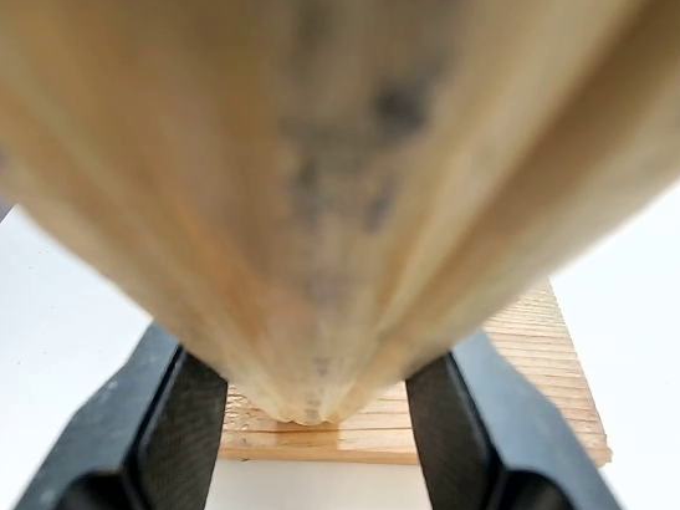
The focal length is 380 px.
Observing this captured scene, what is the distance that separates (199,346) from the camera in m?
0.064

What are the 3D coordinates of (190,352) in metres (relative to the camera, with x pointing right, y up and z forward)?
(-0.027, -0.018, 0.066)

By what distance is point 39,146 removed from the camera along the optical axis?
0.036m

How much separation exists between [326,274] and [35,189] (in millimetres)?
33

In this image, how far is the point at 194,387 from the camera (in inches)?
2.65

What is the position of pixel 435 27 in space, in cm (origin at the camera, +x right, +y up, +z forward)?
(0.7, 1.7, 3.0)

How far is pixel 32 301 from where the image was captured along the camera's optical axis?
20.4 centimetres

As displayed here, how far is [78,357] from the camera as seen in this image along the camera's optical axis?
19.2 centimetres

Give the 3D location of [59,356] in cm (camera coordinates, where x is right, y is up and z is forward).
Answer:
(-14.7, -5.3, 19.1)

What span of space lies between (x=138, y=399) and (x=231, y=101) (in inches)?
1.95

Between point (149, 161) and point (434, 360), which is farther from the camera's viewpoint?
point (434, 360)

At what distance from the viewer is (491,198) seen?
42 millimetres

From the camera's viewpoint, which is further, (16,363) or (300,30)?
(16,363)

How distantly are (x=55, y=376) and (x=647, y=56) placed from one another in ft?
0.790

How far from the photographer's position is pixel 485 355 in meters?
0.067

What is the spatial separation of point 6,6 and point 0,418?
218mm

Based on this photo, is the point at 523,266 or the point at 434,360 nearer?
the point at 523,266

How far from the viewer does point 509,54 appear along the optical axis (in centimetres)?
3.2

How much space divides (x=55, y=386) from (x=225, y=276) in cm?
19.5

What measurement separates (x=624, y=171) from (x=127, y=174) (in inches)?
1.98

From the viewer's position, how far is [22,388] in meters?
0.179

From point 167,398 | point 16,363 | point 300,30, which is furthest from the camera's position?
point 16,363

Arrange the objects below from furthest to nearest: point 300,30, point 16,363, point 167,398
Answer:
point 16,363
point 167,398
point 300,30
